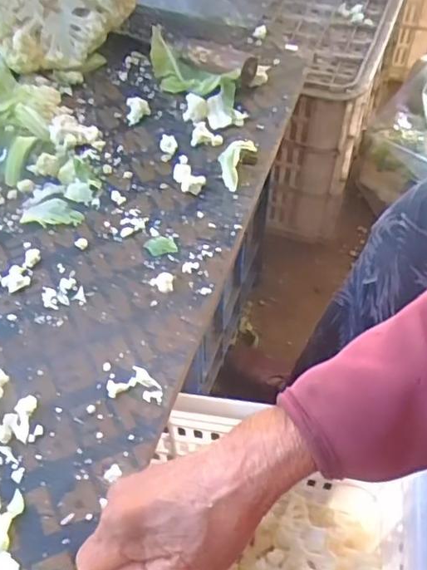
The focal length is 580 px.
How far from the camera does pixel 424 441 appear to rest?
0.308 metres

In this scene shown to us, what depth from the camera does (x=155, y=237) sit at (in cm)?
51.6

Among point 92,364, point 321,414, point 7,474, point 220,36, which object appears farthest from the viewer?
point 220,36

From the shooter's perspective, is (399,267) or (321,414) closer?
(321,414)

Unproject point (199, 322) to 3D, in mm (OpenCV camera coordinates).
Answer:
(-11, 30, 462)

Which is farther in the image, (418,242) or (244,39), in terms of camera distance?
(244,39)

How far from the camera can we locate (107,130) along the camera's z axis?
60.9cm

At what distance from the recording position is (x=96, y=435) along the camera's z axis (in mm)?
398

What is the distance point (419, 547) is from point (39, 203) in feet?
1.397

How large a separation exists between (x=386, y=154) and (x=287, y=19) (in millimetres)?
241

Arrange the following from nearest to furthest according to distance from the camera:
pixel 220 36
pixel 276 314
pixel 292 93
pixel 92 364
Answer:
pixel 92 364 → pixel 292 93 → pixel 220 36 → pixel 276 314

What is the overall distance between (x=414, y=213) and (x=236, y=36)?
40.0cm

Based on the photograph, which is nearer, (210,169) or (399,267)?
(399,267)

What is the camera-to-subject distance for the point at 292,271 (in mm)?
1009

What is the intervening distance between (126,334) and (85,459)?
0.108 m

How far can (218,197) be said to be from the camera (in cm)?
54.9

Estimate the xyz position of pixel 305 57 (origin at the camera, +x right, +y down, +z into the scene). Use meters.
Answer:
(0.100, -0.251, 0.687)

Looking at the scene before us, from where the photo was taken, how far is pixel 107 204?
0.542m

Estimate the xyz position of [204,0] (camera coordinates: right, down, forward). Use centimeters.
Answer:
(-1.3, -35.0, 75.9)

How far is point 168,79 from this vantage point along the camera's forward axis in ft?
2.107

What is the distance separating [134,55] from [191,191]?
0.224 m

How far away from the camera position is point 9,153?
22.28 inches

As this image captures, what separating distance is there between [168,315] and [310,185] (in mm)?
509
